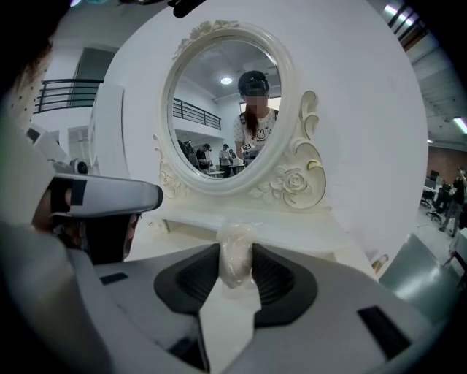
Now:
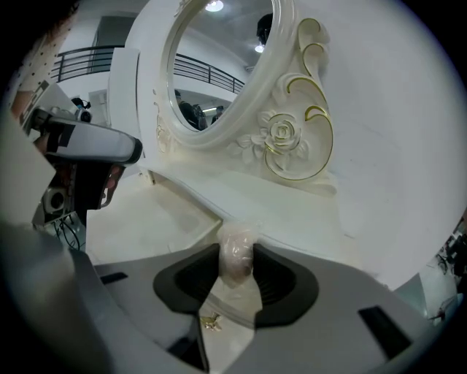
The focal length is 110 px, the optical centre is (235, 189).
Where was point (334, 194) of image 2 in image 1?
[331, 210]
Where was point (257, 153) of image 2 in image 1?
[276, 194]
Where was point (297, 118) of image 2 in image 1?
[302, 169]
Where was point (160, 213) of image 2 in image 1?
hidden
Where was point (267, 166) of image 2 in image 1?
[285, 202]
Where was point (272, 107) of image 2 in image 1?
[284, 162]
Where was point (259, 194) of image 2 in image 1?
[288, 224]
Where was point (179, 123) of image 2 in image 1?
[191, 170]
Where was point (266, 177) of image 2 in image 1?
[285, 210]
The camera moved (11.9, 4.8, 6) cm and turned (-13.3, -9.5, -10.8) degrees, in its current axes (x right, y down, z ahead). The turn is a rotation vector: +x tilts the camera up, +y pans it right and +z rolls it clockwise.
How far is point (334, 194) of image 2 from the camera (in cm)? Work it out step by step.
Same point in image 1: (331, 210)
Lens distortion: too large to triangulate
Depth by eye ≈ 15.4 cm
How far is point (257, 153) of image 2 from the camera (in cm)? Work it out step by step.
Same point in image 1: (276, 194)
Lens distortion: small
With the camera's turn undone = (276, 194) rotated by (13.3, 9.5, 10.8) degrees = (299, 178)
Disparity in x = 299 - 257 = 42 px
Pixels from centre = 299 - 235 = 64 px
Depth = (focal length × move right - pixels from centre × move ahead) / disparity = (110 × 11.9 - 64 × 6) / 42 = (1309 - 384) / 42 = 925 / 42 = 22.0 cm
